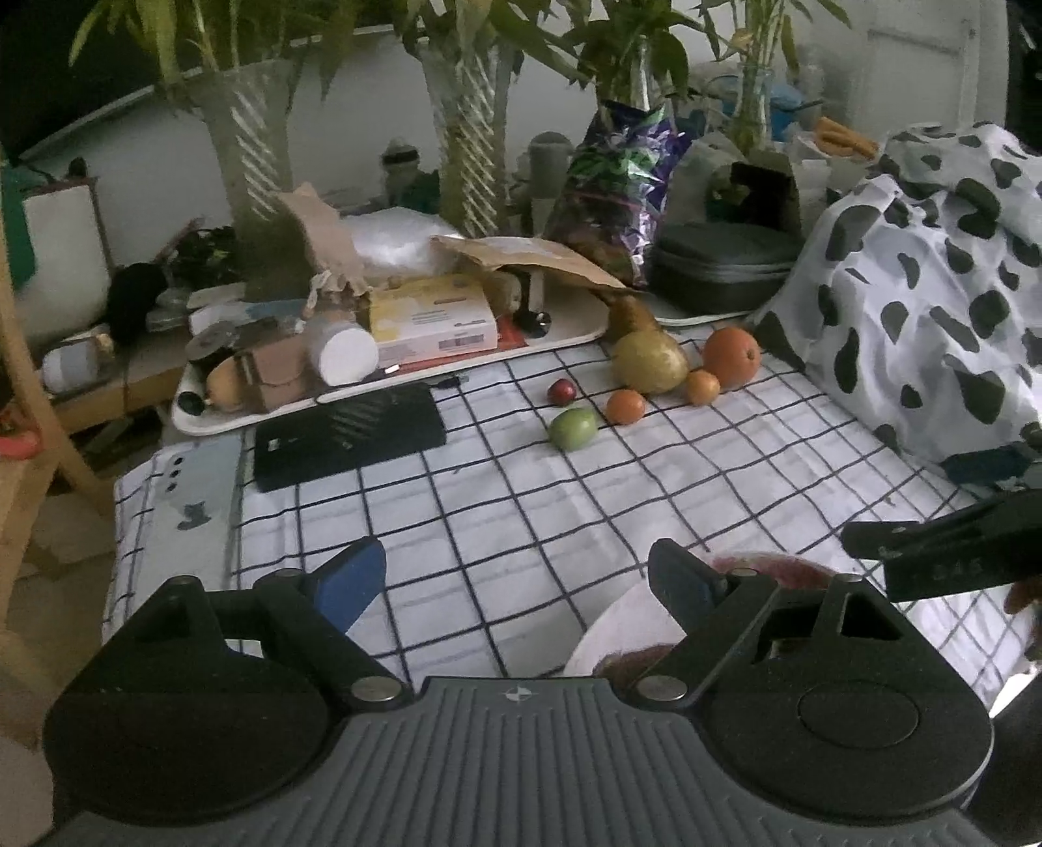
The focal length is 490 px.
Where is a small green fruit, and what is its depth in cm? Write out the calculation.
Location: (573, 427)
Edges: (549, 429), (597, 429)
Apparent span = 597 − 549 = 48 px
True span ≈ 3.4 cm
Depth = focal length × true span ÷ apparent span = 490 × 3.4 ÷ 48 = 34.7 cm
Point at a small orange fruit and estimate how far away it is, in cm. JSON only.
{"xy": [729, 357], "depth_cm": 36.9}
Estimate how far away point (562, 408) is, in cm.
37.6
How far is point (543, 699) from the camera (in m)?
0.059
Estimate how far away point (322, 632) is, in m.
0.074
